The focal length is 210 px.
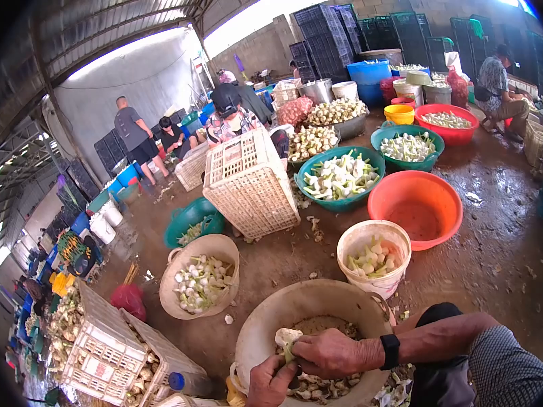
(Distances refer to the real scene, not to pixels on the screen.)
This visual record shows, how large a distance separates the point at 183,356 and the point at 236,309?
37.9cm

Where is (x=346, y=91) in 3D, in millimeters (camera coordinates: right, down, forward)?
(936, -1440, 2258)

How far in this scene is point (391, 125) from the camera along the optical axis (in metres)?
1.377

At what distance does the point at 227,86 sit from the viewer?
110.4cm

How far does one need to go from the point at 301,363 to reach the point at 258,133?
0.960 meters

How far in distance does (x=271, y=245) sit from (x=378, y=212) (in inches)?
24.39

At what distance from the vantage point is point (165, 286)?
3.418 ft

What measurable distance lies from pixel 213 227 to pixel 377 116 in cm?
221.2

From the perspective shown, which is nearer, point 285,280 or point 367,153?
point 285,280

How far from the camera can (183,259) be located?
121.2 cm

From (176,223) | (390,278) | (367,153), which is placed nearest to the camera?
(390,278)

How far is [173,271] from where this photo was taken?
115.8 cm

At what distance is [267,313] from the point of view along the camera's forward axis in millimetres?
728

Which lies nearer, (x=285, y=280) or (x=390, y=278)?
(x=390, y=278)

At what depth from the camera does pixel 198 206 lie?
171.2 cm

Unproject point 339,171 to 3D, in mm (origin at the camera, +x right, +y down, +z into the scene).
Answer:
(397, -190, 1174)

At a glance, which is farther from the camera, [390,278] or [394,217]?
[394,217]

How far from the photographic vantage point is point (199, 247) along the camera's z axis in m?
1.229

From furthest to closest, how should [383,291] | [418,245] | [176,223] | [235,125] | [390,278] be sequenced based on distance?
1. [176,223]
2. [235,125]
3. [418,245]
4. [383,291]
5. [390,278]

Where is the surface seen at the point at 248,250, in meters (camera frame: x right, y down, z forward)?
(-0.142, 0.282, 1.223)

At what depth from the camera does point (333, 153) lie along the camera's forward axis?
1.391 metres

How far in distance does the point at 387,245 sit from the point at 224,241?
852 mm

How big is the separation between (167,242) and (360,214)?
138.8cm
